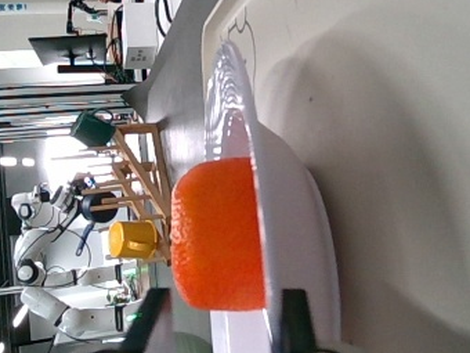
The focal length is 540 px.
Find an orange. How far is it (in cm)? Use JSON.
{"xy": [217, 242], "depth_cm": 20.6}
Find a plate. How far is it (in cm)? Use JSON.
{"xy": [293, 226], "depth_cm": 18.6}
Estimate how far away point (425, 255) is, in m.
0.16
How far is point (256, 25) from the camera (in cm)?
32.1
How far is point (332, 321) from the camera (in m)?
0.18
